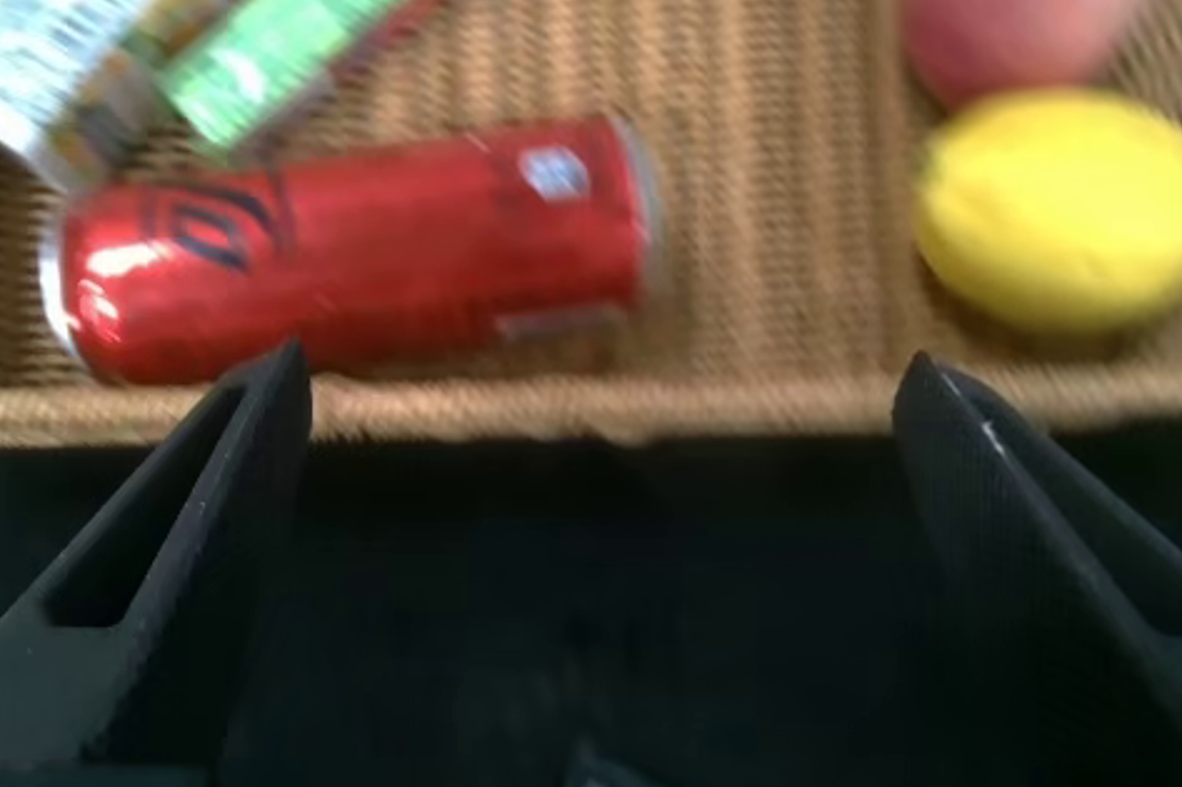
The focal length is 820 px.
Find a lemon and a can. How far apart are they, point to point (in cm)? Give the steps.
Lemon: at (1068, 208), depth ~ 21.8 cm
Can: at (348, 243), depth ~ 21.1 cm
Difference across the image ~ 19.3 cm
Depth difference = 21.8 - 21.1 = 0.7 cm
Total distance = sqrt(difference across the image**2 + depth difference**2) = sqrt(19.3**2 + 0.7**2) = 19.3 cm
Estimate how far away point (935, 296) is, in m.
0.27
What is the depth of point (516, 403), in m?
0.19
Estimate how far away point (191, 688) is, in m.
0.08
